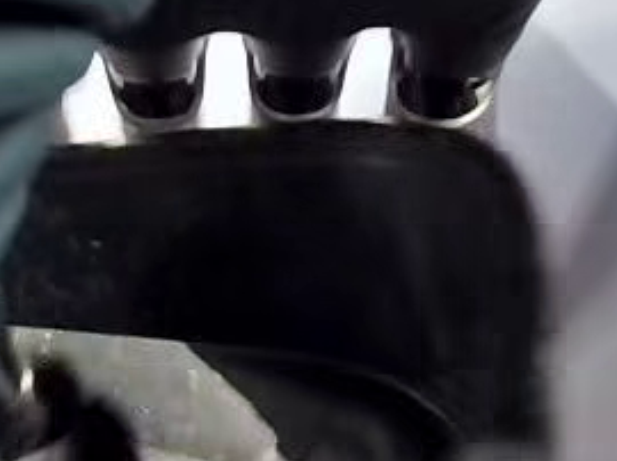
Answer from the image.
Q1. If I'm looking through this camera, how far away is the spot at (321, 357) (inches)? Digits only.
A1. 4.9

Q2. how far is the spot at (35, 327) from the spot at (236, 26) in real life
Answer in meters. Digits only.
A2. 0.079

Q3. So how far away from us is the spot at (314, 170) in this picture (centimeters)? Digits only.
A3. 11.4

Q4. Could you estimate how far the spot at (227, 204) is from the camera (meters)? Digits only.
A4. 0.120

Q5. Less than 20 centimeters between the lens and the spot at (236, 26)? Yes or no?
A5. yes

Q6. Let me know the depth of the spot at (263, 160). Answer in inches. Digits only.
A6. 4.6

